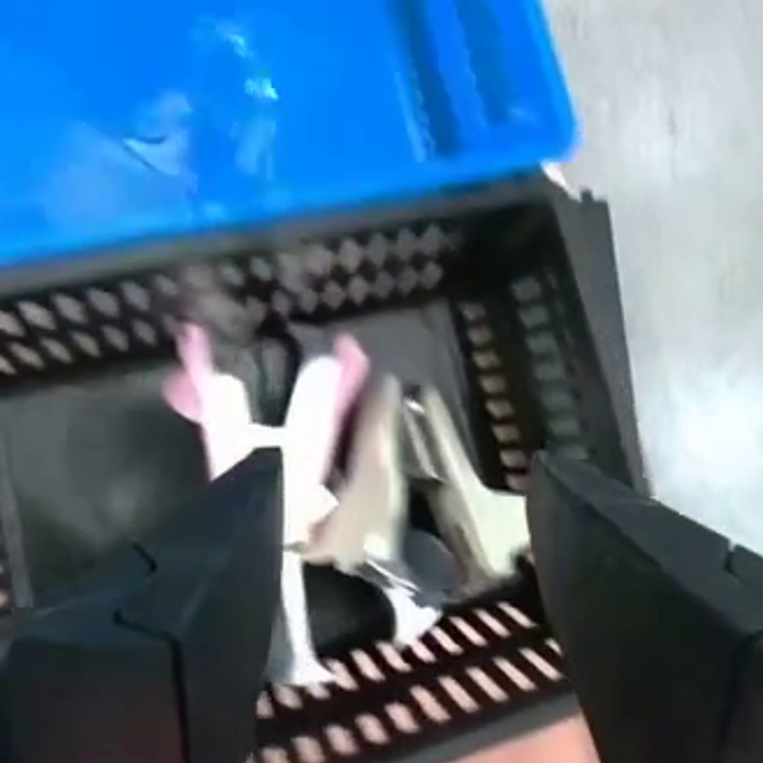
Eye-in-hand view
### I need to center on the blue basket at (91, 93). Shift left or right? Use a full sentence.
With respect to the fingers, the blue basket at (91, 93) is located on the left.

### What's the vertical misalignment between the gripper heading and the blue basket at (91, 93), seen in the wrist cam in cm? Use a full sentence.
In gripper coordinates, the vertical delta from the gripper's pointing axis to the blue basket at (91, 93) is 5.1 centimeters up.

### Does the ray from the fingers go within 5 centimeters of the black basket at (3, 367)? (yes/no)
No.

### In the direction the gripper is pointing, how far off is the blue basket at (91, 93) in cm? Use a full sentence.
The blue basket at (91, 93) lies ahead of the gripper tips, along the gripper axis, by 11.7 centimeters.

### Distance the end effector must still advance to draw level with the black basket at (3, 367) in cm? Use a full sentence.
In the pointing direction, the distance still to close between the jaws and the black basket at (3, 367) is 6.4 centimeters.

